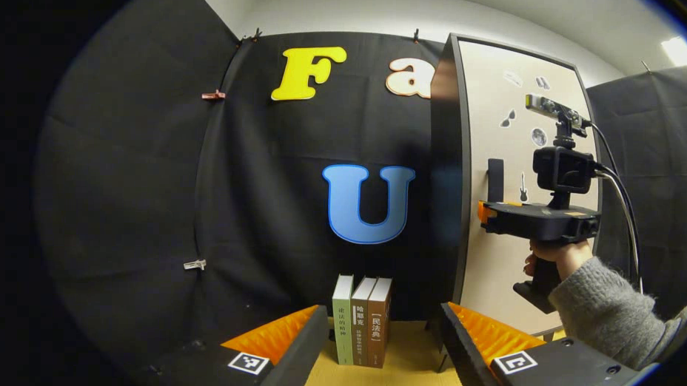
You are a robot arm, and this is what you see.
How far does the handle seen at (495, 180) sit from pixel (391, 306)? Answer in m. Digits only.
0.707
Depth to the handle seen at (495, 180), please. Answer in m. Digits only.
0.350
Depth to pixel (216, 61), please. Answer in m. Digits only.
0.774
